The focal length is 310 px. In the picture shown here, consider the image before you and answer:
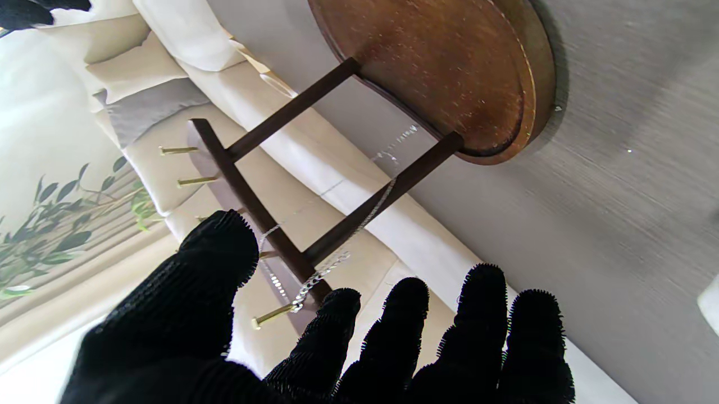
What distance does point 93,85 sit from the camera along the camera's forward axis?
695 millimetres

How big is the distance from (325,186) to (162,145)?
1.136 ft

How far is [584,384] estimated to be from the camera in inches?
11.85

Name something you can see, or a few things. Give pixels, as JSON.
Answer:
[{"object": "necklace", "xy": [328, 266]}]

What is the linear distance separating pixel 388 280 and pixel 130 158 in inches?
20.85

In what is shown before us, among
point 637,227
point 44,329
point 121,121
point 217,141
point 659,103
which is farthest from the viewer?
point 121,121

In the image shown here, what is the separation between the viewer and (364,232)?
0.415 m

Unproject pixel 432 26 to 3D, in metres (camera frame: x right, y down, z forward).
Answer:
(0.045, -0.106, 0.171)

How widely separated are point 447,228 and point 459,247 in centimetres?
3.3

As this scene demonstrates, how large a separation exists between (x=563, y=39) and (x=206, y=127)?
268mm

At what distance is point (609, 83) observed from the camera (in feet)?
0.417

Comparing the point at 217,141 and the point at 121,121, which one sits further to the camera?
the point at 121,121

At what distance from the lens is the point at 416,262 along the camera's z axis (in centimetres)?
37.4

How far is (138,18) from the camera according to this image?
2.379 ft

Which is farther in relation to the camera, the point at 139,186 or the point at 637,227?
the point at 139,186

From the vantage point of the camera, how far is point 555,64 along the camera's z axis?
0.143 metres

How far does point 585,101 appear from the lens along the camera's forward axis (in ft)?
0.461

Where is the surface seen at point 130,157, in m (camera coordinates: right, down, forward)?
(-0.413, -0.107, 0.570)
